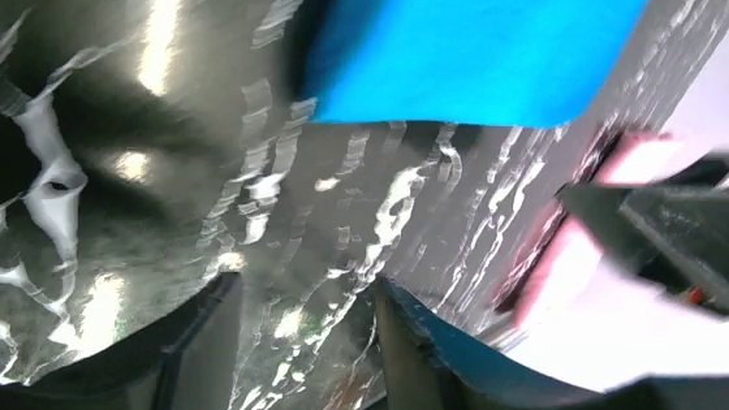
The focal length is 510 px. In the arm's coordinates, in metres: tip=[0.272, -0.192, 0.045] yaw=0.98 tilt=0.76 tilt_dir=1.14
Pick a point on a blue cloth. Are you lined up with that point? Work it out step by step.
Blue cloth: at (473, 14)
Where the gripper would land if lowered straight down: (236, 230)
Gap right in the picture: about 0.084 m
Gap up in the picture: about 0.055 m
Picture right, in the arm's axes = (cos(yaw), sin(yaw)) = (cos(0.98), sin(0.98)) = (0.557, 0.830)
Picture up, in the arm's axes = (-sin(yaw), cos(yaw)) = (-0.830, 0.557)
Move = gap right * picture right + gap up * picture up = 0.084 * (0.557, 0.830) + 0.055 * (-0.830, 0.557) = (0.001, 0.100) m
Goal = tip + move = (0.272, -0.192) + (0.001, 0.100) = (0.273, -0.092) m
Distance to move = sqrt(0.001^2 + 0.100^2) = 0.100 m
Lined up (within 0.02 m)? 0.100 >= 0.02, so no
